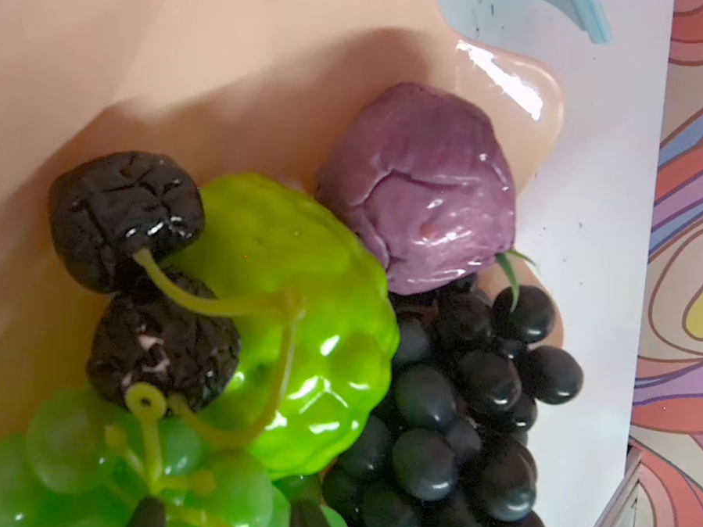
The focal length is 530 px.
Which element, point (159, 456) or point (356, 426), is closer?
point (159, 456)

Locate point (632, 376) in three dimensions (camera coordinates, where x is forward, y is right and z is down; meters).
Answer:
(0.641, 0.280, 0.108)

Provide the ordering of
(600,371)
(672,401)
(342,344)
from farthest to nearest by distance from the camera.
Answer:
(672,401) → (600,371) → (342,344)

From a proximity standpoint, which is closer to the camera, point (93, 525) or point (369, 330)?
point (93, 525)

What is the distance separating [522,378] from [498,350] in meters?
0.017

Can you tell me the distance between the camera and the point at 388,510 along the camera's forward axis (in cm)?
16.9

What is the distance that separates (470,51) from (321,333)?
4.00 inches

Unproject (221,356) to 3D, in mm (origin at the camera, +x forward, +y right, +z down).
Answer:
(98, -25, 17)

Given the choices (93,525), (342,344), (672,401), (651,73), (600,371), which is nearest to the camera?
(93,525)

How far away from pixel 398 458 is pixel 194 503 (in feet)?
0.272

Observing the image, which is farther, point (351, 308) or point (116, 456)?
point (351, 308)

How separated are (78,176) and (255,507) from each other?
0.229 ft

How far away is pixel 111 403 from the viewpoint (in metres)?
0.092

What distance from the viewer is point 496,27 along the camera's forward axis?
0.966ft

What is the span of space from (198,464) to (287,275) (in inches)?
1.60

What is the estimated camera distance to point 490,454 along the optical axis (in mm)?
172

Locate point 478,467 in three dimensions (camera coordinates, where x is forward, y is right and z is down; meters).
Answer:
(0.171, 0.035, 0.056)

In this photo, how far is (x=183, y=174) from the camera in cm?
10.6

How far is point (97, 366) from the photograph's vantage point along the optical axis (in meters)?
0.088

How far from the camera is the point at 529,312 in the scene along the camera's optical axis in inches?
7.38

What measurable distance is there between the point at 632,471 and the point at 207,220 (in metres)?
0.760

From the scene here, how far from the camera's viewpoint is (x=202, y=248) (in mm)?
114

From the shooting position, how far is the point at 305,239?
0.398 ft
